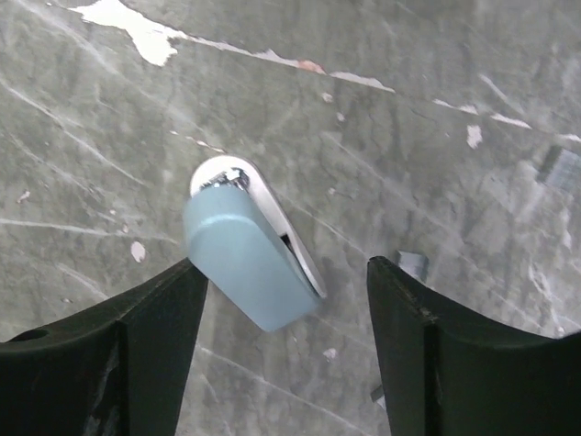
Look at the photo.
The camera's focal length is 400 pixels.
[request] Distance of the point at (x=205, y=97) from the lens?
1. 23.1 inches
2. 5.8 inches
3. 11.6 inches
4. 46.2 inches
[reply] 2
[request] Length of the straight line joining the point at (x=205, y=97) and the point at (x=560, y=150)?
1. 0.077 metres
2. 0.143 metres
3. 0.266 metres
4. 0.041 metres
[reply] 2
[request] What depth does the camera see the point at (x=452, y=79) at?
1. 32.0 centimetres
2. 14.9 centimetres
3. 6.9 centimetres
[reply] 2
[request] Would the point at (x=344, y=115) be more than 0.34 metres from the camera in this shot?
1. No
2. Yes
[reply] 1
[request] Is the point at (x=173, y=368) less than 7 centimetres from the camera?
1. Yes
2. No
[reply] 2
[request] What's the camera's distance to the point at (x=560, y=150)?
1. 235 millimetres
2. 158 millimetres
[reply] 2
